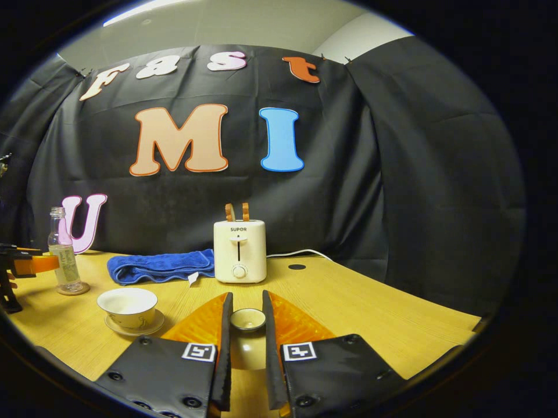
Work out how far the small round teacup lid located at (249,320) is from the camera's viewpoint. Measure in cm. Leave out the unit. 10.6
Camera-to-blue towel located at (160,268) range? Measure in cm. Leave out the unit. 42.1
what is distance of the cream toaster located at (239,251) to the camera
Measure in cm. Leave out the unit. 43.5
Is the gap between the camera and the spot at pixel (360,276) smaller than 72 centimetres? yes
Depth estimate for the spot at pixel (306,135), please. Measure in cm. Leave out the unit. 74.5
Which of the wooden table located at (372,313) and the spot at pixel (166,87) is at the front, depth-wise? wooden table located at (372,313)
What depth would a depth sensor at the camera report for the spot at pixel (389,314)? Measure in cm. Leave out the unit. 24.3
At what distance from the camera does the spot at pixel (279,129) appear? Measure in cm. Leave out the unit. 70.6
